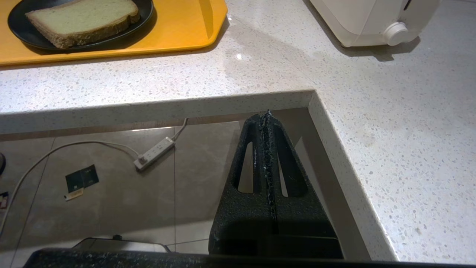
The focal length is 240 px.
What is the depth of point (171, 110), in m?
0.307
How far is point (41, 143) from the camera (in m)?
1.213
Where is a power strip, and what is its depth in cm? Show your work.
Position in the image: (157, 151)
Edges: (135, 167), (171, 139)
Span in the image = √((171 − 135)² + (167 − 139)²) = 46 px
Physical span ≈ 21.7 cm
Distance = focal length × physical span / span in the image = 240 × 21.7 / 46 = 113.2 cm
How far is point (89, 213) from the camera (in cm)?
101.4
